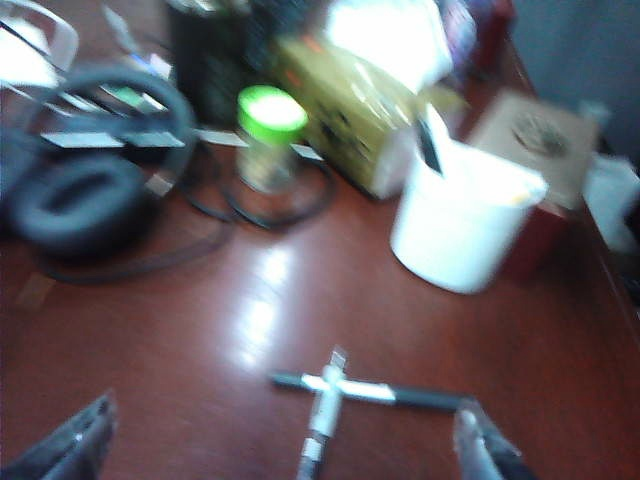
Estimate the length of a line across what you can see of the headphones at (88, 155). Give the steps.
Physical span ≈ 15.3 cm
Edges: (27, 112), (158, 205)
Span in pixels = √((158 − 27)² + (205 − 112)²) = 161 px
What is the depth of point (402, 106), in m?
0.401
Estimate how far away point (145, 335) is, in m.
0.311
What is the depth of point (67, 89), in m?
0.435
